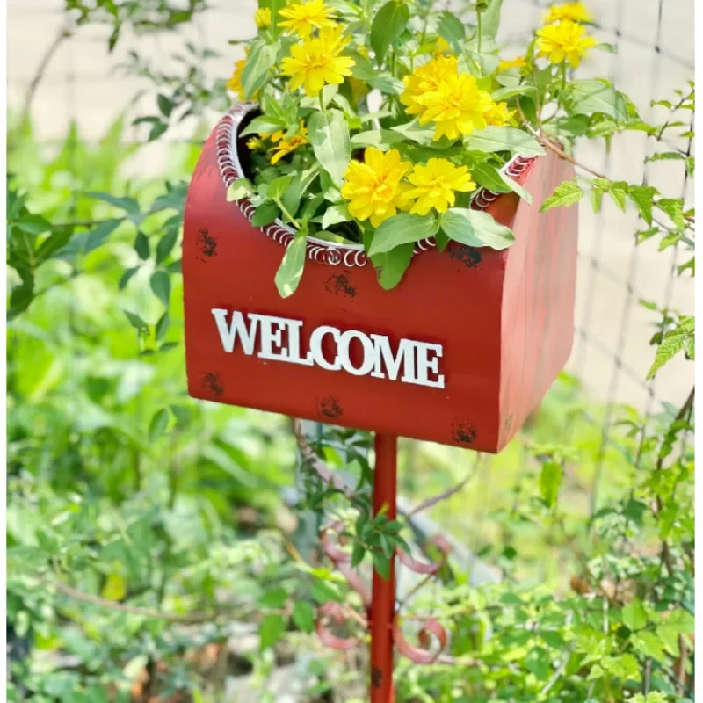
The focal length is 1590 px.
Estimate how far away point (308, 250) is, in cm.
109.6
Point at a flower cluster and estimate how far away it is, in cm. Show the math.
Pixel: (398, 192)
Opposite edges: (342, 189), (472, 182)
Span in pixels = sqrt((472 - 342)^2 + (189 - 182)^2) = 130 px
Actual span: about 8.6 cm
Distance from the camera = focal length * actual span / span in pixels = 1590 * 8.6 / 130 = 105.2 cm
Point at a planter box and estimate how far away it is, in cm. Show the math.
Pixel: (373, 332)
Opposite edges: (185, 298), (570, 332)
Span in pixels = sqrt((570 - 185)^2 + (332 - 298)^2) = 386 px
Actual span: about 27.1 cm
Distance from the camera = focal length * actual span / span in pixels = 1590 * 27.1 / 386 = 111.6 cm
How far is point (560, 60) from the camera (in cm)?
111.8
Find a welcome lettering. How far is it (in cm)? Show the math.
Pixel: (291, 350)
Opposite edges: (217, 327), (438, 369)
Span in pixels = sqrt((438 - 217)^2 + (369 - 327)^2) = 225 px
Actual span: about 15.8 cm
Distance from the camera = focal length * actual span / span in pixels = 1590 * 15.8 / 225 = 111.7 cm
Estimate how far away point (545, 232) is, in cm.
112.2
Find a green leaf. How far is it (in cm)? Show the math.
Pixel: (504, 141)
Opposite edges: (467, 137), (544, 150)
Span in pixels = sqrt((544 - 467)^2 + (150 - 137)^2) = 78 px
Actual span: about 5.2 cm
Distance from the camera = focal length * actual span / span in pixels = 1590 * 5.2 / 78 = 106.0 cm
